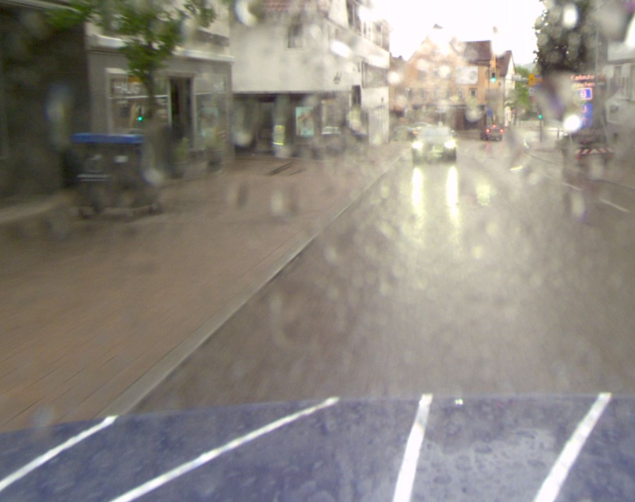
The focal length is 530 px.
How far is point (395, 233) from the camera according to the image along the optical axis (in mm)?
8323

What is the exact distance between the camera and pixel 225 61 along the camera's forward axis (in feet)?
54.3

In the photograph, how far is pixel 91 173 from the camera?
8.42 m

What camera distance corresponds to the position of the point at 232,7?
29.5ft

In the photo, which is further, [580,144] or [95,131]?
[580,144]

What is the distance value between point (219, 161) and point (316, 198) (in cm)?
479

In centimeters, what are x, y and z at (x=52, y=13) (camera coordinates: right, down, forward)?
(-435, -400, 931)

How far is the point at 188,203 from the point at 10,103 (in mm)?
3519

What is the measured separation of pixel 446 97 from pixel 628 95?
5091 centimetres

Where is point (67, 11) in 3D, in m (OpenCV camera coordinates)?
(-3.82, -3.73, 8.58)

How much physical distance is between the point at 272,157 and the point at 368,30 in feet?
45.3

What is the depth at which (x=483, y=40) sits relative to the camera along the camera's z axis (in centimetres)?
6894

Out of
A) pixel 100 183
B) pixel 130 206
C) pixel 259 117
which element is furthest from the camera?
pixel 259 117

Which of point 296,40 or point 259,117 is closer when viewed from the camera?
point 296,40

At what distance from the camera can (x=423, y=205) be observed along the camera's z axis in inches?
415

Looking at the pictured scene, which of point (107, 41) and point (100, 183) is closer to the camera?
point (100, 183)

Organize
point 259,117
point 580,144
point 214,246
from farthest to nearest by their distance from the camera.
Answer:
point 259,117
point 580,144
point 214,246

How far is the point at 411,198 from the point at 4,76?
805cm

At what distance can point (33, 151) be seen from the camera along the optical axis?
10.8 metres

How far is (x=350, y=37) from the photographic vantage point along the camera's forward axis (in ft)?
80.3

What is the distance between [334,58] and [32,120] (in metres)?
13.2

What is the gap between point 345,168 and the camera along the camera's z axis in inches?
749

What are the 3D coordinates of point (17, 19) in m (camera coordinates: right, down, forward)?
(-5.25, -4.16, 10.04)
